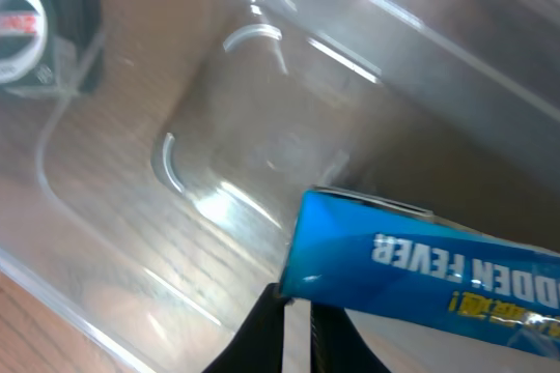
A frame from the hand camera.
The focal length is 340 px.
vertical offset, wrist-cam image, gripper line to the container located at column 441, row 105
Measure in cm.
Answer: 3.8 cm up
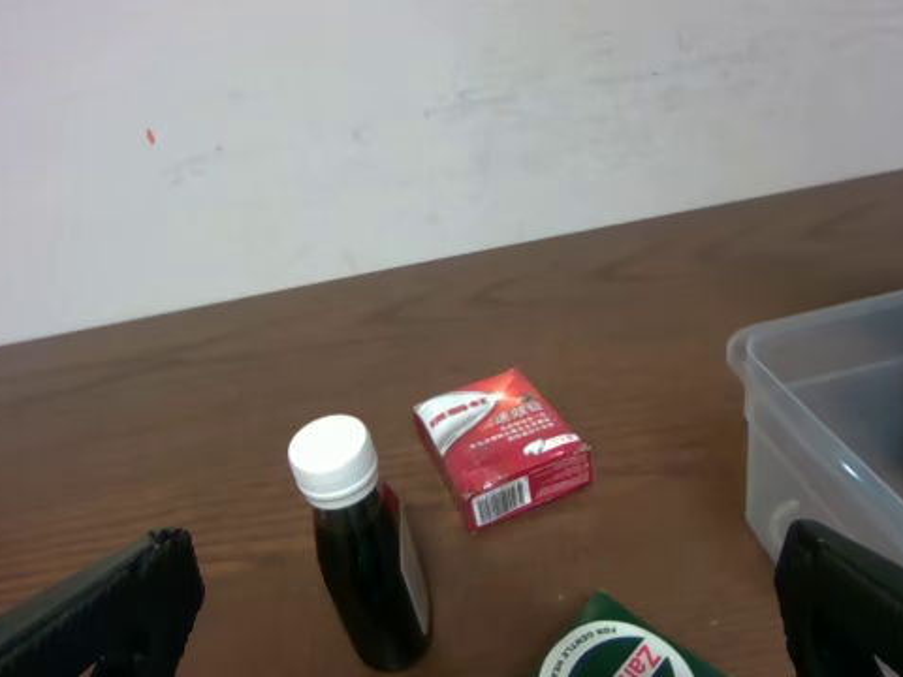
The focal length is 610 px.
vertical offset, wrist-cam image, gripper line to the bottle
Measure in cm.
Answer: 10.6 cm down
